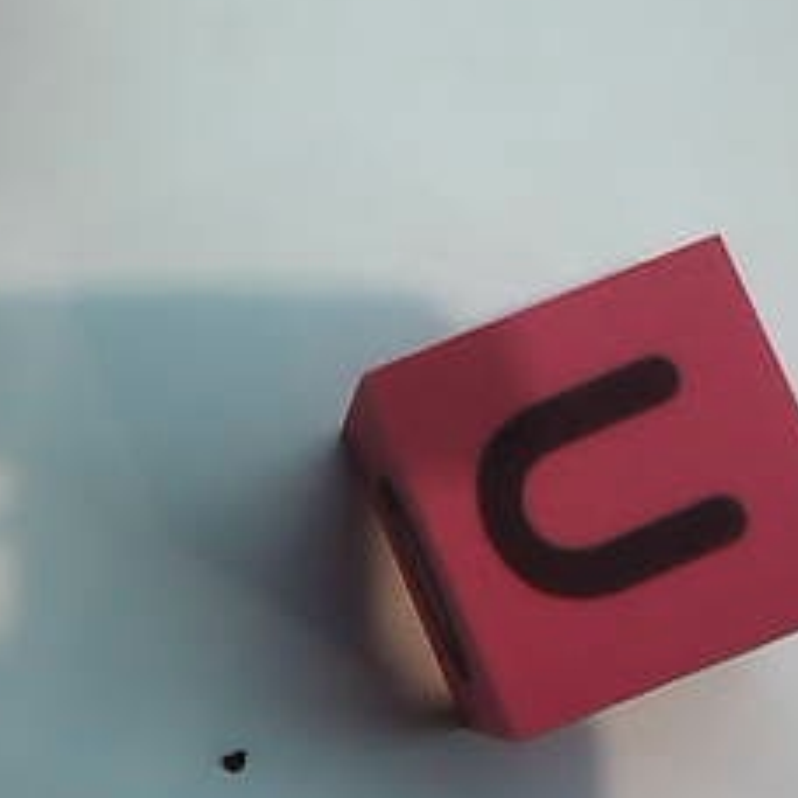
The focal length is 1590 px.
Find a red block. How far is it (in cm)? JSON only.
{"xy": [610, 509], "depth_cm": 19.8}
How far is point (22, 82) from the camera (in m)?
0.256
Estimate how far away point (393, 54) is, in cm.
25.8
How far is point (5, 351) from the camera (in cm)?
24.8
